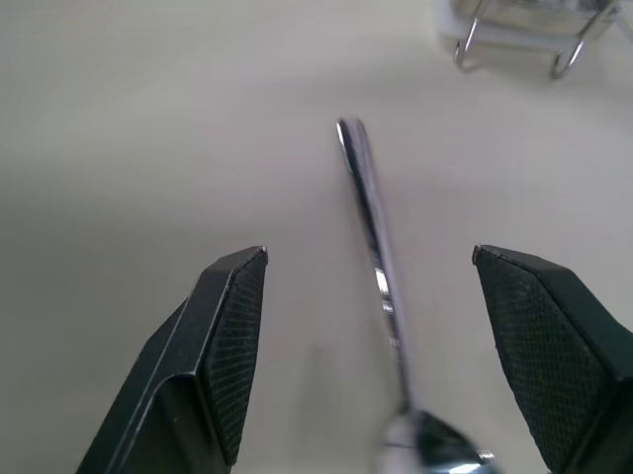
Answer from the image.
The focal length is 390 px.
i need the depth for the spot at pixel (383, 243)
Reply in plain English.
Its depth is about 149 millimetres.
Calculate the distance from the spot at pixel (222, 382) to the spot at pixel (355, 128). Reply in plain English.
About 141 millimetres.
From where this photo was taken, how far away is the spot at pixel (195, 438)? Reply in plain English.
I'd estimate 61 millimetres.
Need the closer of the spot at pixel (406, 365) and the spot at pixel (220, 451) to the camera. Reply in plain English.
Should be the spot at pixel (220, 451).
